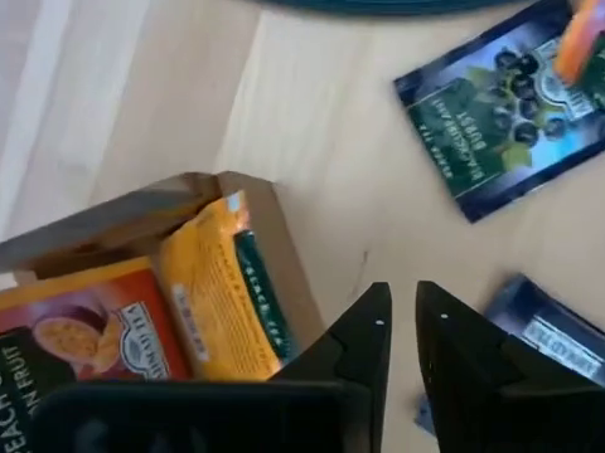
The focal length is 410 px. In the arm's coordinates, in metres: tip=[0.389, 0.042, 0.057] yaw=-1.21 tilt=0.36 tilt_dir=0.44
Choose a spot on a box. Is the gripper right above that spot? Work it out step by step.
Box: at (260, 238)
Where the gripper would land: (384, 279)
Error right in the image ≈ -0.040 m
Error up in the image ≈ 0.017 m
Image right, in the arm's axes = (cos(yaw), sin(yaw)) = (cos(-1.21), sin(-1.21)) = (0.353, -0.936)
Image up, in the arm's axes = (-sin(yaw), cos(yaw)) = (0.936, 0.353)
Move = error right × image right + error up × image up = -0.040 × (0.353, -0.936) + 0.017 × (0.936, 0.353) = (0.002, 0.043) m
Target = tip + move = (0.389, 0.042) + (0.002, 0.043) = (0.391, 0.085) m
Distance to move = √(0.002² + 0.043²) = 0.043 m
Lined up (within 0.02 m)? 0.043 ≥ 0.02, so no
